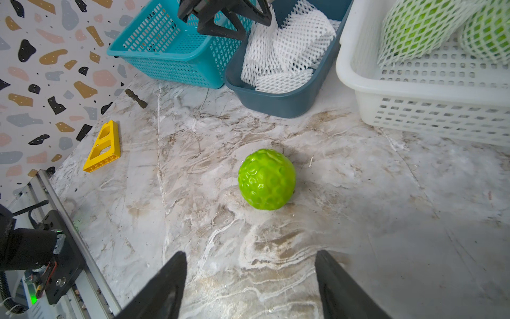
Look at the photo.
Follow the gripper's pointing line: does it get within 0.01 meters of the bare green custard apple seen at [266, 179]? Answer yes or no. no
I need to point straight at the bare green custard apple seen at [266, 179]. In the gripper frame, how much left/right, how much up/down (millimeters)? In the gripper's frame, pointing the fingers straight at the bare green custard apple seen at [266, 179] calls for a shift of 16 millimeters to the right and 22 millimeters down.
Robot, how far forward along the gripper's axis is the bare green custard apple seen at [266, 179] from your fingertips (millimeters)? Projected onto the approach axis, the distance from the fingertips to the bare green custard apple seen at [266, 179] comes to 108 millimeters.
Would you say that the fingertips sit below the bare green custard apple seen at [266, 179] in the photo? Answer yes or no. Yes.
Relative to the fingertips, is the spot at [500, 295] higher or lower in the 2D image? The spot at [500, 295] is lower in the 2D image.
